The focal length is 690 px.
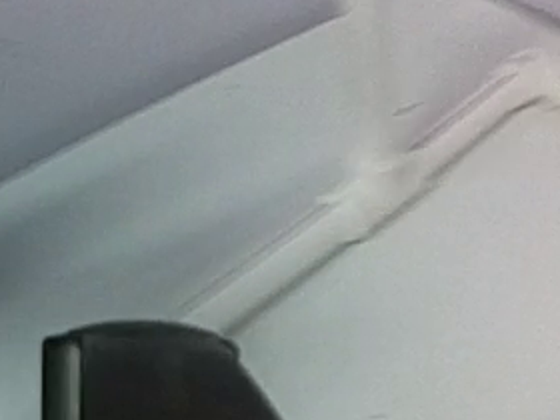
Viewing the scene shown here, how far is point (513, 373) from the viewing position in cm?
35.0

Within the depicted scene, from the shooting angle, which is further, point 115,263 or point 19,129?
point 19,129

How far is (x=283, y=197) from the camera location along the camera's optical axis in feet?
1.547

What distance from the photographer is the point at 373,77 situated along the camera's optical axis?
36.5 centimetres

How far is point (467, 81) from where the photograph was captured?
54.6 centimetres

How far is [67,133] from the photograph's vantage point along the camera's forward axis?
0.566m

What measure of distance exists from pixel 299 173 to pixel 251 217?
5.2 centimetres

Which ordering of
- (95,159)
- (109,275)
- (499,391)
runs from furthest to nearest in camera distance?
(95,159)
(109,275)
(499,391)

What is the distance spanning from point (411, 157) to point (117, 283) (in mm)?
206

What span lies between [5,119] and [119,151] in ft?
0.321

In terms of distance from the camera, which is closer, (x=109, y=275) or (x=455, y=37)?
(x=109, y=275)

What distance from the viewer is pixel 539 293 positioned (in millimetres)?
386

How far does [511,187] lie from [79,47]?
0.344m

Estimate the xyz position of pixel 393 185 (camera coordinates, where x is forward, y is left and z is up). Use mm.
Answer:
(432, -71, 16)

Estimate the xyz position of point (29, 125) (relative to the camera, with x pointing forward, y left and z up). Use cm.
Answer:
(54.0, 20.3, 7.4)

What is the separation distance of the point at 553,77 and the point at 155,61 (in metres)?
0.325

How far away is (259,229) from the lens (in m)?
0.451

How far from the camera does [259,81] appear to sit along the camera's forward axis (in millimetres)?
582

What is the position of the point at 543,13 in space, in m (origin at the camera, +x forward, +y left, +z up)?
(0.643, -0.266, 0.197)

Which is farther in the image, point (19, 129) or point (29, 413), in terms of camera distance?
point (19, 129)

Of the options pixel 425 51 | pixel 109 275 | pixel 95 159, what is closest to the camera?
pixel 109 275

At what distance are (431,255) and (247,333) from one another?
0.122 metres

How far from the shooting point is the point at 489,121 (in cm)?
48.5
